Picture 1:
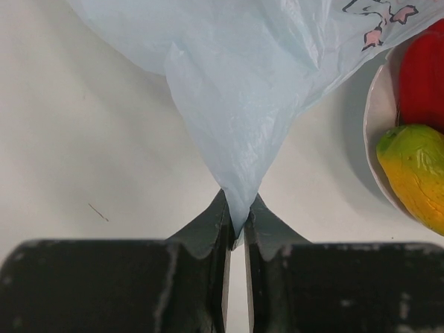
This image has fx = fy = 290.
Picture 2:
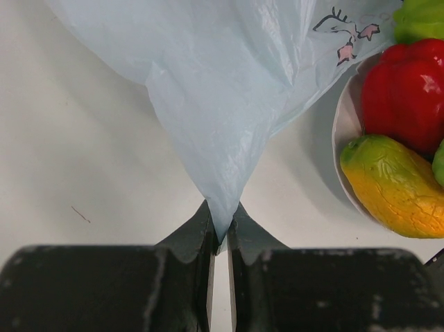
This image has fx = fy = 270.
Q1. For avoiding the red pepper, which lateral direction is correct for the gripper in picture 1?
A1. left

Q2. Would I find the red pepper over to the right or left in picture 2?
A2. right

